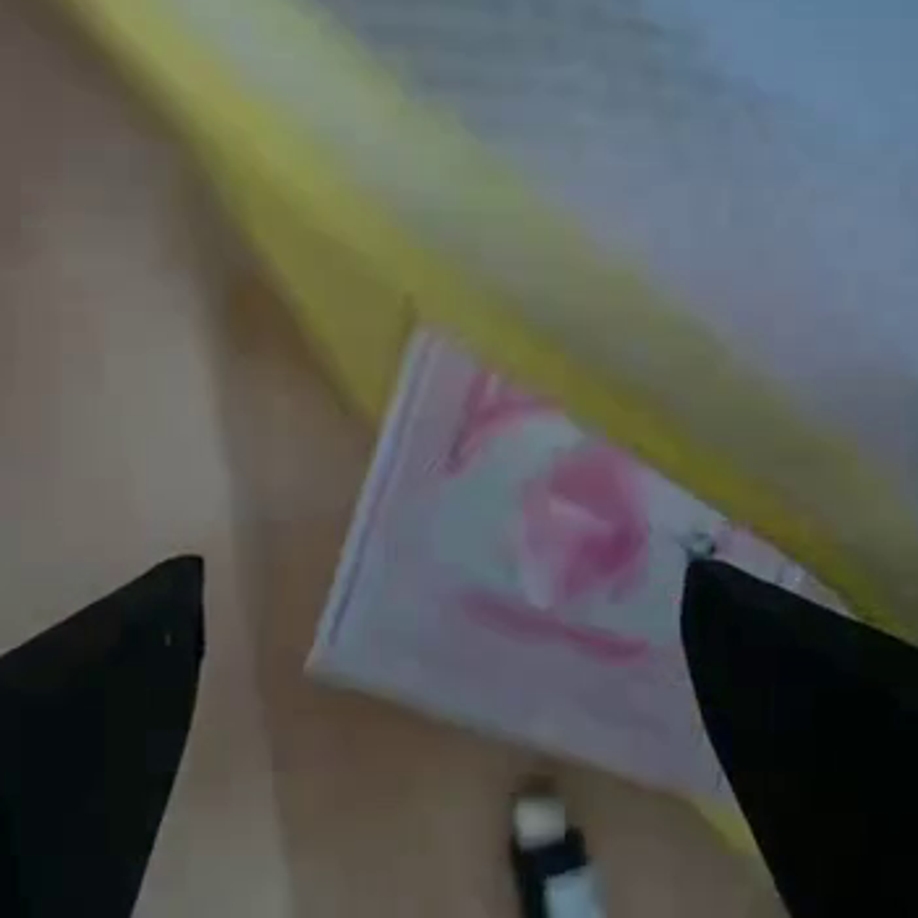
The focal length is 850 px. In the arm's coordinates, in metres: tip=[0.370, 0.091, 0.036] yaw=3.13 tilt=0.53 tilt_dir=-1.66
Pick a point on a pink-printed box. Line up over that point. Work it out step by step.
Pink-printed box: at (527, 540)
Spot straight below the gripper: (416, 596)
Gap right in the image ≈ 0.018 m
Gap up in the image ≈ 0.009 m
Image right, in the arm's axes = (cos(yaw), sin(yaw)) = (cos(3.13), sin(3.13)) = (-1.000, 0.012)
Image up, in the arm's axes = (-sin(yaw), cos(yaw)) = (-0.012, -1.000)
Move = gap right * image right + gap up * image up = 0.018 * (-1.000, 0.012) + 0.009 * (-0.012, -1.000) = (-0.018, -0.009) m
New position = tip + move = (0.370, 0.091) + (-0.018, -0.009) = (0.352, 0.082) m
Distance to move = sqrt((-0.018)^2 + (-0.009)^2) = 0.02012 m
Already lined up (within 0.02 m)? 0.02012 >= 0.02, so no
